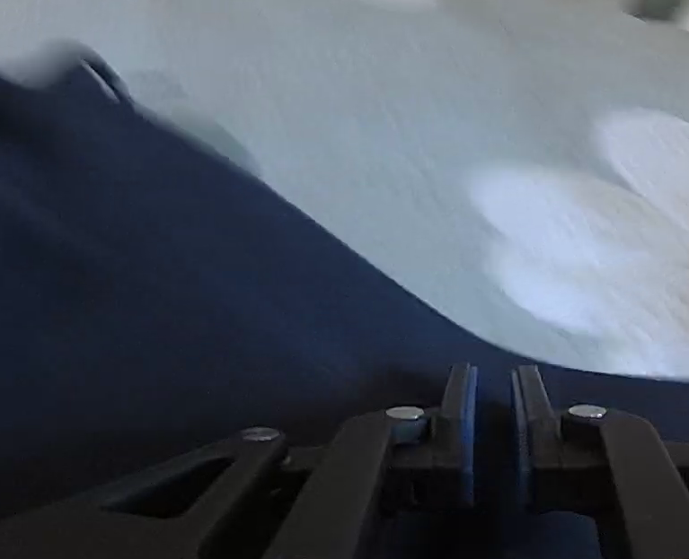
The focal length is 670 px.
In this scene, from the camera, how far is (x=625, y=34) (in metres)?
0.365

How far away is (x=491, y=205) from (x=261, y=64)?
5.34 inches

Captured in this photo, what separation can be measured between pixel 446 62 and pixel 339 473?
10.99 inches

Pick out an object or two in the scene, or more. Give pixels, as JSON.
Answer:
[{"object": "garment", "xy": [38, 297]}]

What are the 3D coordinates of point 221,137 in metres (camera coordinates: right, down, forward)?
(-0.052, -0.057, 0.271)

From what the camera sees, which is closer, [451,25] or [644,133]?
[644,133]

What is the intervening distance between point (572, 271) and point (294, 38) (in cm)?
19.0

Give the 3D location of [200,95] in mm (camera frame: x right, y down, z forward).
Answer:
(-67, -80, 291)

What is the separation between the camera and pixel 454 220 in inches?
9.70

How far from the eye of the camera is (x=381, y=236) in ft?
0.784

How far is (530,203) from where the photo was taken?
0.255 meters

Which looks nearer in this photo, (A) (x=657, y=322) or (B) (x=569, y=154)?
(A) (x=657, y=322)

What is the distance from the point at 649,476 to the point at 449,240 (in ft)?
0.561

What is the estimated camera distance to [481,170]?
0.873ft

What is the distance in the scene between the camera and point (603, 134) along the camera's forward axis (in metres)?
0.289

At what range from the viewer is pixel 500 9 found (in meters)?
0.369

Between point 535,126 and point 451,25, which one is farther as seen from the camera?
point 451,25

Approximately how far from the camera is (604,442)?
85 mm
